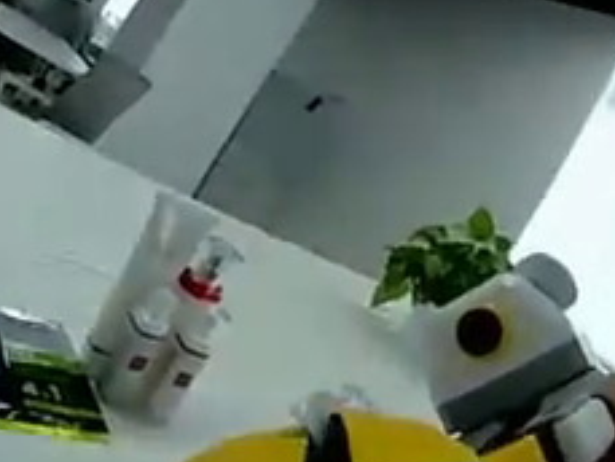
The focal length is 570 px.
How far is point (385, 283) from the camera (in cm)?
137.2
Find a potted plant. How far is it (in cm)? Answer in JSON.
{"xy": [447, 259], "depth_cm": 120.5}
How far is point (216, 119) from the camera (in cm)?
320.8
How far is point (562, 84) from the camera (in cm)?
287.7
